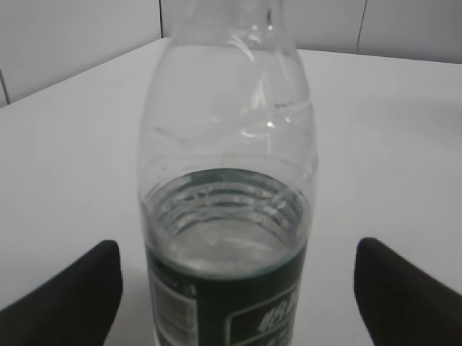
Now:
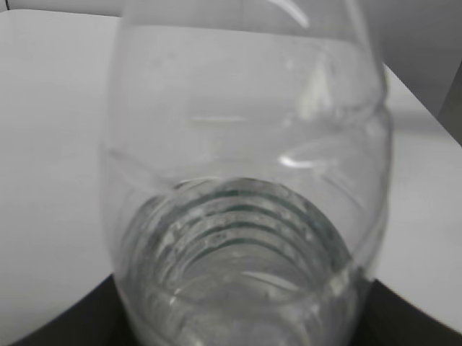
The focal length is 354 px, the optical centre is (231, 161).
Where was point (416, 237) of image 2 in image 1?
out of view
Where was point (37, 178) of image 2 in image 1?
[204, 157]
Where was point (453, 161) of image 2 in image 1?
out of view
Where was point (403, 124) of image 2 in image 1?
out of view
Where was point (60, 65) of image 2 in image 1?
[205, 81]
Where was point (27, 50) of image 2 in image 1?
[179, 70]
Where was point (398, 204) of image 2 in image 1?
out of view
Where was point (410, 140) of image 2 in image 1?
out of view
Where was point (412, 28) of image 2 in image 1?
out of view
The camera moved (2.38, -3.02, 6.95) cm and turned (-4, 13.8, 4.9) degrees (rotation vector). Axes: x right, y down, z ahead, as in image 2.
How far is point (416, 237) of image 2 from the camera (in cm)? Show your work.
Match in image 1: out of view, so can't triangulate
Estimated depth ≈ 20.6 cm
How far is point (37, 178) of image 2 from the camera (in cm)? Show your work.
Match in image 1: (204, 157)
Lens distortion: small
Without the rotation = (204, 157) rotated by (4, -13.8, -4.9) degrees = (113, 138)
Disparity in x = 113 - 37 = 76 px
Pixels from centre = 113 - 231 = -118 px
Depth = (focal length × move right - pixels from centre × move ahead) / disparity = (354 × 2.38 - (-118) × 6.95) / 76 = (842.52 - (-820.1)) / 76 = 1662.62 / 76 = 21.9 cm
